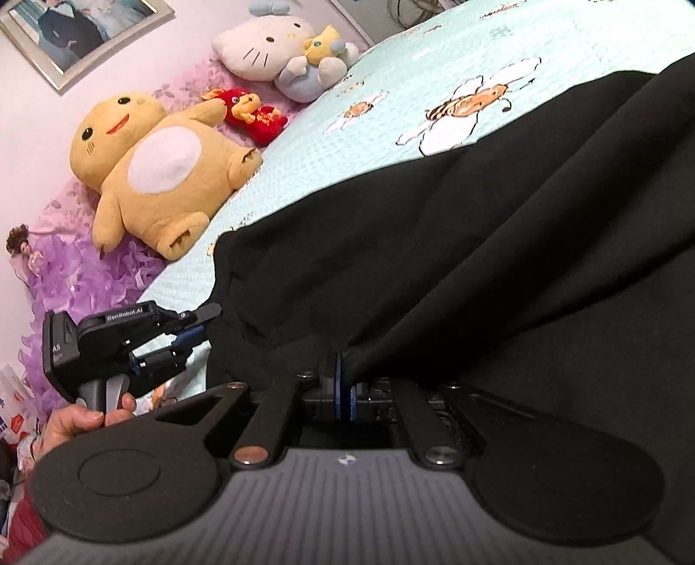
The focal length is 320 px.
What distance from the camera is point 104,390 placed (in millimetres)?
208

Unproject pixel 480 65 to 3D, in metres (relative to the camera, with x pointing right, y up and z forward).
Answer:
(0.161, 0.270, 0.309)

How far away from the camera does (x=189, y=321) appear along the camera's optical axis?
0.261 meters

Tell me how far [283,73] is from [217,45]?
32.5cm

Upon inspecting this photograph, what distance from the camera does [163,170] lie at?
2.317ft

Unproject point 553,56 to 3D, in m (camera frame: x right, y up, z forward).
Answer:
(0.203, 0.227, 0.214)

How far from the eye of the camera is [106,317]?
0.628 feet

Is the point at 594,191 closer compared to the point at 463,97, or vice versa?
the point at 594,191

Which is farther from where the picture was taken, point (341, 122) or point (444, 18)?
point (444, 18)

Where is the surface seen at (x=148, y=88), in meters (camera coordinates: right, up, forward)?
(-0.804, 0.783, 0.936)

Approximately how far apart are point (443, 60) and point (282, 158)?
40.1cm

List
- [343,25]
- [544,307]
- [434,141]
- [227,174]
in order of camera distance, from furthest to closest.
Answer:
[343,25]
[227,174]
[434,141]
[544,307]

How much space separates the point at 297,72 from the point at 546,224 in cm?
131.7

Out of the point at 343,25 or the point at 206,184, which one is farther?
the point at 343,25

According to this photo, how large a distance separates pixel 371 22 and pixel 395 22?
184mm

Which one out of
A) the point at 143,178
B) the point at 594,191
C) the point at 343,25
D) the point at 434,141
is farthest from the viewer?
the point at 343,25

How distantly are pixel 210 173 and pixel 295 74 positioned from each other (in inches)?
25.45

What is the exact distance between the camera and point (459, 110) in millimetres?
264

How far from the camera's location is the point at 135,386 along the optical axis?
0.239m

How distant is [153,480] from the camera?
0.046 m

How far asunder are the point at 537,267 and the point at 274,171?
23.82 inches

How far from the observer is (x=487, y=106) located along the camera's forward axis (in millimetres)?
234

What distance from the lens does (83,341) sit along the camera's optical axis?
18.4 cm
